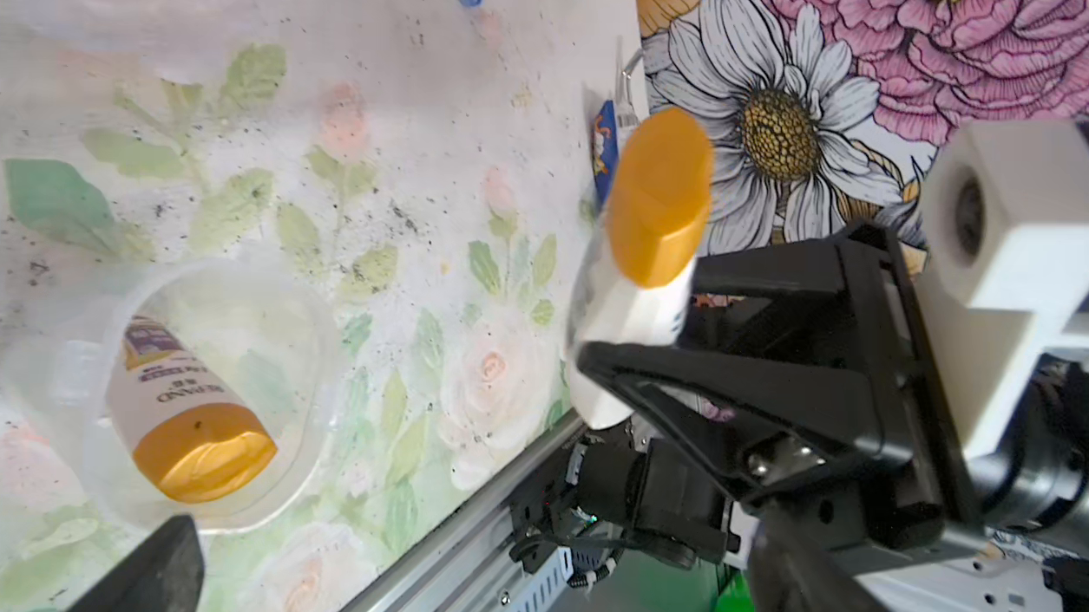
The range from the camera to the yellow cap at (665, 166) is 14.2 cm.
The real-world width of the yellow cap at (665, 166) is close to 2.3 cm.
